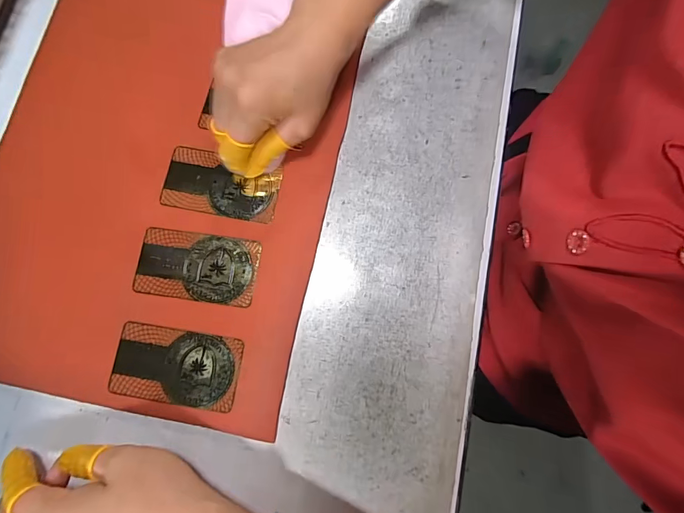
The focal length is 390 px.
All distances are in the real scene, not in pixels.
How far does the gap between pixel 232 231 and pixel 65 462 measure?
0.177 meters

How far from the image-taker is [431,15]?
0.336 m

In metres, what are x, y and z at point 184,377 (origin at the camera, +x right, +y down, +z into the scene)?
(-0.106, 0.082, 0.259)

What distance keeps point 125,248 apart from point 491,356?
341mm

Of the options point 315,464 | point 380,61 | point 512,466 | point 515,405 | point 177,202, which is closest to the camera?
point 315,464

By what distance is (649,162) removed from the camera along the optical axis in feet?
0.593

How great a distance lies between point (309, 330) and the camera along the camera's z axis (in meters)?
0.277

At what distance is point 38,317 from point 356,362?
0.739 feet

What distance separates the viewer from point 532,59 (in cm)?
124.4

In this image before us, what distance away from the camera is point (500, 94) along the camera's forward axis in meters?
0.322

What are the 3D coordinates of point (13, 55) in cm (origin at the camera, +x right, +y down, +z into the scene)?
(-27.6, -16.9, 31.5)

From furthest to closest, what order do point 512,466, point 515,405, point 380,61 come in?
point 512,466 > point 515,405 > point 380,61

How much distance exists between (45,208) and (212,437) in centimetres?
20.7

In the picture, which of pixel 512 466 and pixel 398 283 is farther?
pixel 512 466

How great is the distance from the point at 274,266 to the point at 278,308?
0.100 feet

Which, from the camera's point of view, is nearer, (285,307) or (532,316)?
(285,307)

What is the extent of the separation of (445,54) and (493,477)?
1067 mm

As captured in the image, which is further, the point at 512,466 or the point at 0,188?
the point at 512,466

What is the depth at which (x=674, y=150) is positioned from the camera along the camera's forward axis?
0.171 m

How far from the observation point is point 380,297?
28.5 cm

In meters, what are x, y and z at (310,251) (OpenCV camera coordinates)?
(-0.023, -0.004, 0.288)

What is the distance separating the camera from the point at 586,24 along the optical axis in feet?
3.928

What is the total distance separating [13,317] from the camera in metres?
0.262
